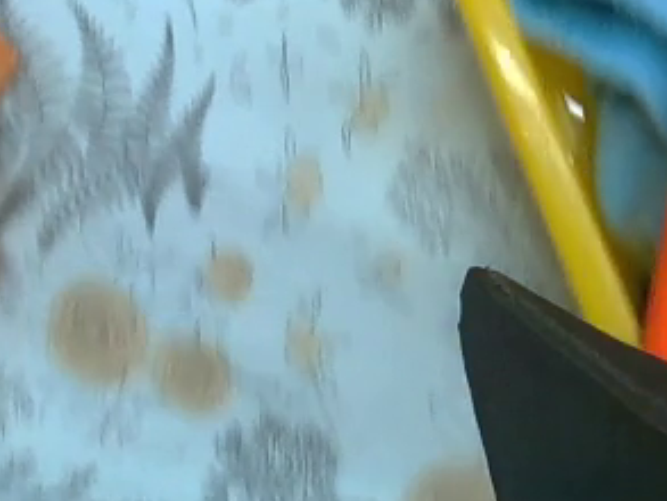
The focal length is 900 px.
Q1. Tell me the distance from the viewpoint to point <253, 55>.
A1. 0.319m.

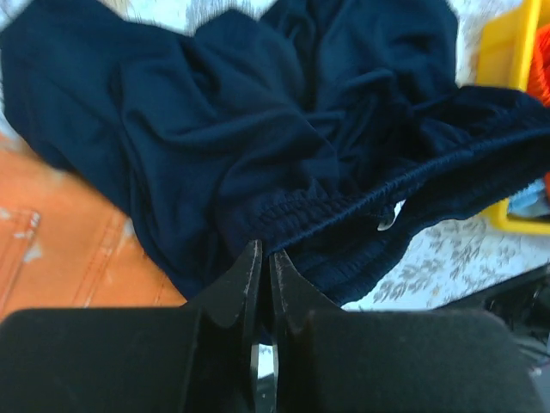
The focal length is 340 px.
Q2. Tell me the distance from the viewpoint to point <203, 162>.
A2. 0.230m.

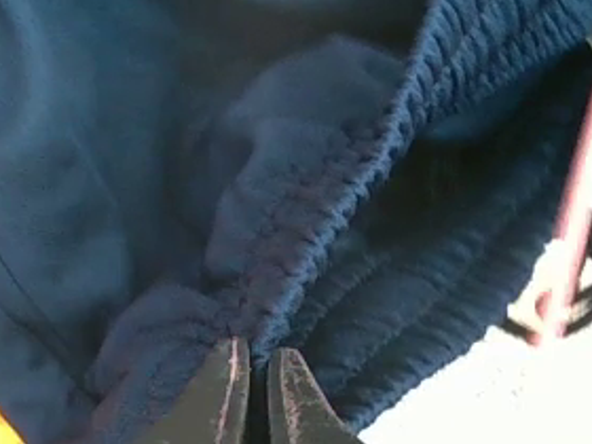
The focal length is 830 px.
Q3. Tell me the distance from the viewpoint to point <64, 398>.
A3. 0.216m.

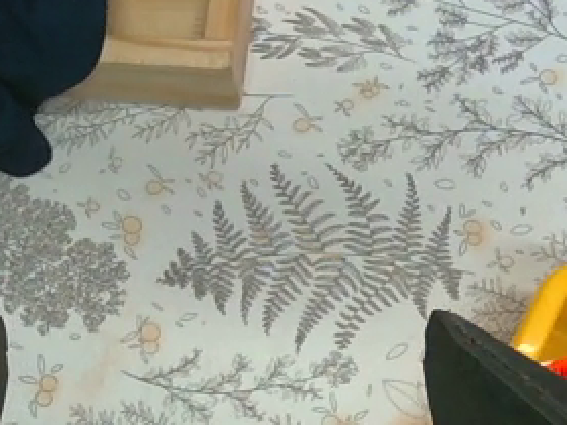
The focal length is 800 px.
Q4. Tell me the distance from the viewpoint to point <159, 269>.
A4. 0.429m.

